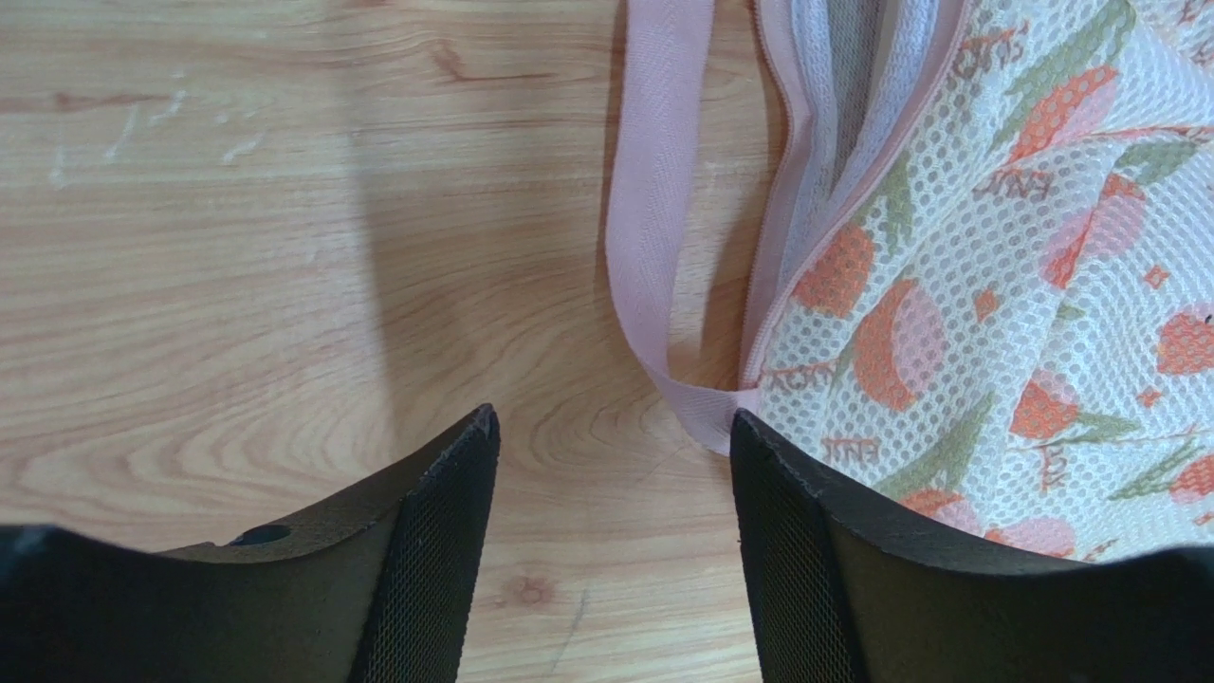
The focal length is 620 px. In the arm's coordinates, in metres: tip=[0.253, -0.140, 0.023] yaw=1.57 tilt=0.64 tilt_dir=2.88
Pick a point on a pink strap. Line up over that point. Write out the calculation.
Pink strap: at (642, 314)
Spot straight below the gripper: (601, 402)
Error right in the picture ≈ 0.010 m
Error up in the picture ≈ 0.023 m
Picture right, in the arm's axes = (cos(yaw), sin(yaw)) = (cos(1.57), sin(1.57)) = (0.001, 1.000)
Picture up, in the arm's axes = (-sin(yaw), cos(yaw)) = (-1.000, 0.001)
Move = error right × picture right + error up × picture up = 0.010 × (0.001, 1.000) + 0.023 × (-1.000, 0.001) = (-0.023, 0.010) m
Target = tip + move = (0.253, -0.140) + (-0.023, 0.010) = (0.230, -0.130) m
Distance to move = √((-0.023)² + 0.010²) = 0.025 m
Lined up before moving (within 0.02 m)? 0.025 ≥ 0.02, so no
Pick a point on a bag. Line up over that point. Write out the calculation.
Bag: at (980, 330)
Spot straight below the gripper: (601, 402)
Error right in the picture ≈ 0.082 m
Error up in the picture ≈ 0.025 m
Picture right, in the arm's axes = (cos(yaw), sin(yaw)) = (cos(1.57), sin(1.57)) = (0.001, 1.000)
Picture up, in the arm's axes = (-sin(yaw), cos(yaw)) = (-1.000, 0.001)
Move = error right × picture right + error up × picture up = 0.082 × (0.001, 1.000) + 0.025 × (-1.000, 0.001) = (-0.025, 0.082) m
Target = tip + move = (0.253, -0.140) + (-0.025, 0.082) = (0.228, -0.058) m
Distance to move = √((-0.025)² + 0.082²) = 0.086 m
Lined up before moving (within 0.02 m)? 0.086 ≥ 0.02, so no
